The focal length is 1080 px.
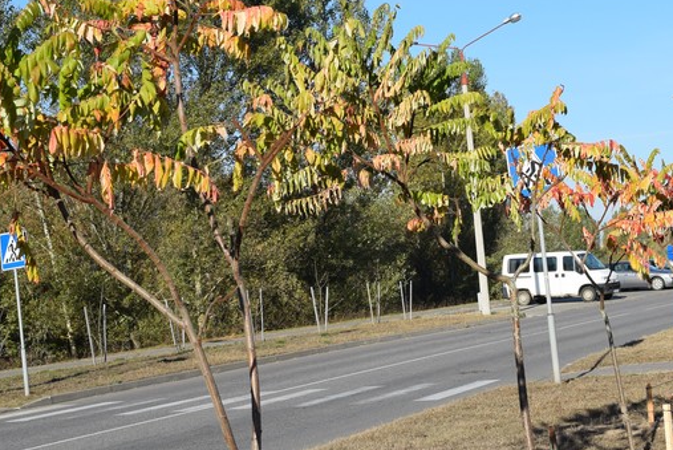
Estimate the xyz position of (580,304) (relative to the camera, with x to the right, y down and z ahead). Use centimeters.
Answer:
(953, 311, 4181)

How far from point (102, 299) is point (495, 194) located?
2544 cm

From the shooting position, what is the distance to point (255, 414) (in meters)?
5.27

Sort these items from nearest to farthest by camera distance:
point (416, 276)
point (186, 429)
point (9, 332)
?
point (186, 429)
point (9, 332)
point (416, 276)

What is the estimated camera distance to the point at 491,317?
115ft

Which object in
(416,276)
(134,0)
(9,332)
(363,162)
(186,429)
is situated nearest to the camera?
(134,0)

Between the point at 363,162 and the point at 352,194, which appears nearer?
the point at 363,162

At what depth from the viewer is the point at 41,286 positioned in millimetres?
31574

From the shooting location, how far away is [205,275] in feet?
116

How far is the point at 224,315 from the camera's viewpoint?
36.0 meters

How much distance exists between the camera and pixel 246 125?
6.66 metres

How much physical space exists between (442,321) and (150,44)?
29.2 meters

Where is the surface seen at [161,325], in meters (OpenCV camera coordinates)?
(-5.42, 3.11, 33.98)

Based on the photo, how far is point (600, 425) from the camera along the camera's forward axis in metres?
11.2

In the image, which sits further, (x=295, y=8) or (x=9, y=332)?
(x=295, y=8)

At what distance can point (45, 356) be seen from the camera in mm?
30618

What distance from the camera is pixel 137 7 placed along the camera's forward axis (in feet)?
17.3

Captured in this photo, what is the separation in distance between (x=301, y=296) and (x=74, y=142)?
115ft

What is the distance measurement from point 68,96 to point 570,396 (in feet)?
33.4

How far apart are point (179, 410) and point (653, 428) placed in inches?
327

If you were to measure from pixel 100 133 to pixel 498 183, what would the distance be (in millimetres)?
3401

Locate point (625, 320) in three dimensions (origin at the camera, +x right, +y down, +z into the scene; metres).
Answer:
(8.02, 2.65, 29.64)
